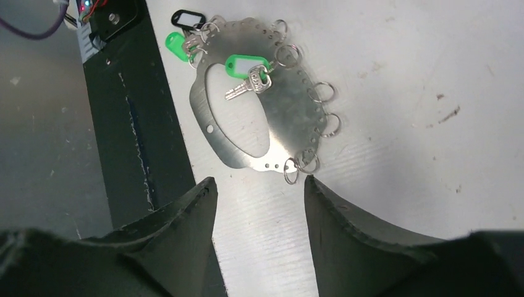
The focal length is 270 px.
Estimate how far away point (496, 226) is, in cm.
18.4
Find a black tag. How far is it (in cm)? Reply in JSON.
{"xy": [188, 20], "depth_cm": 30.7}
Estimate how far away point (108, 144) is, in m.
0.34
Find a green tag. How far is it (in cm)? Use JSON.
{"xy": [241, 63], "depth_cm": 26.6}
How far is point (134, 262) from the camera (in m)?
0.05
